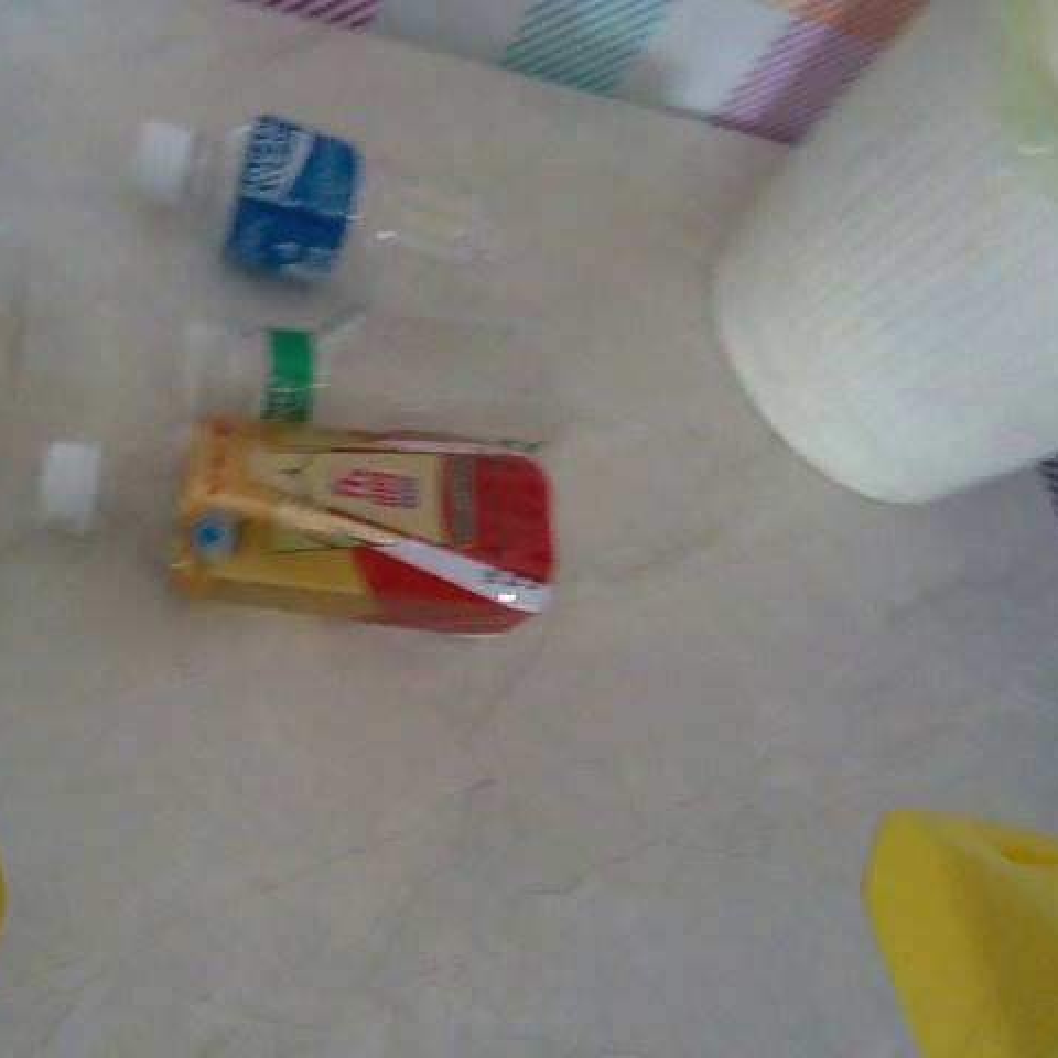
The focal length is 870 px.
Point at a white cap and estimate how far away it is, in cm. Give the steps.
Location: (71, 468)
Endpoints: (63, 530), (74, 443)
Size in pixels = √((74 - 63)² + (530 - 443)²) = 88 px
Real size ≈ 2.9 cm
Distance = focal length × real size / size in pixels = 870 × 2.9 / 88 = 28.7 cm
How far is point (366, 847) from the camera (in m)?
0.319
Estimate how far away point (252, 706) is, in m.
0.323
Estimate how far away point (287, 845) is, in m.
0.309
